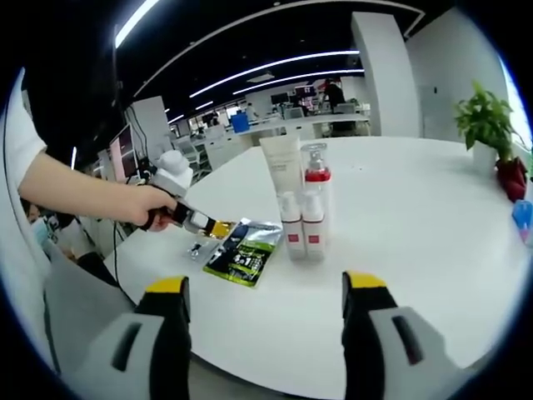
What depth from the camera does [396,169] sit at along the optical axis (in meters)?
0.463

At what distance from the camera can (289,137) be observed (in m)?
0.239

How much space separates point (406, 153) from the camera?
1.876 feet

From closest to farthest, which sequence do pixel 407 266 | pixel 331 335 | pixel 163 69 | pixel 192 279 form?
pixel 331 335 → pixel 407 266 → pixel 192 279 → pixel 163 69

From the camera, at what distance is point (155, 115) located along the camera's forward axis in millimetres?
3631

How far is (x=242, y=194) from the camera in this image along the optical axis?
1.812 ft

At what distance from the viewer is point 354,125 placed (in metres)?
2.450

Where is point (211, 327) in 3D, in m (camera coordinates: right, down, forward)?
(-0.075, 0.180, 0.188)

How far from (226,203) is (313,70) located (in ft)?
18.888

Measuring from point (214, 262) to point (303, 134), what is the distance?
228.8 centimetres

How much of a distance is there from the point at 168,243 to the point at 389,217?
20.78 inches

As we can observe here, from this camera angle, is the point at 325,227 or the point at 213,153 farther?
the point at 213,153

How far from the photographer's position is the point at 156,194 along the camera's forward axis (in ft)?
0.791

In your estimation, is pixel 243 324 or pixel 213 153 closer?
pixel 243 324

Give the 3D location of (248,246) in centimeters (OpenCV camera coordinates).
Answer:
(-3.2, 9.2, 32.4)

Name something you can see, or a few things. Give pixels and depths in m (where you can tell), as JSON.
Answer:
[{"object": "red collar", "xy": [316, 179], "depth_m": 0.240}, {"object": "potted plant", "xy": [486, 125]}, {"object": "tall white tube", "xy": [280, 175], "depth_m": 0.263}]

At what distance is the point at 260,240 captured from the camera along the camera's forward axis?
335mm

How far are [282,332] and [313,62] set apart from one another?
6.000m
